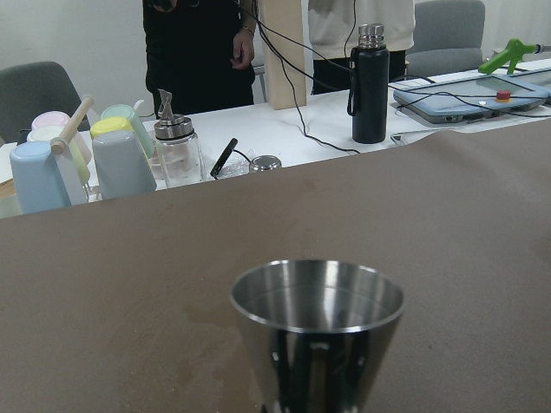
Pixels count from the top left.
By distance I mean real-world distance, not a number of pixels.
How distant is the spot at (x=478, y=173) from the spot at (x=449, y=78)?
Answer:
87.8 cm
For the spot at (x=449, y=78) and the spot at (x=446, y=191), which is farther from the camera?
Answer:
The spot at (x=449, y=78)
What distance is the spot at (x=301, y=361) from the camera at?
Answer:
16.4 cm
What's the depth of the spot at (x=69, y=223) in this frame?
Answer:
45.8 cm
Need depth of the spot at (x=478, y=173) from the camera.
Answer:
47.2 cm
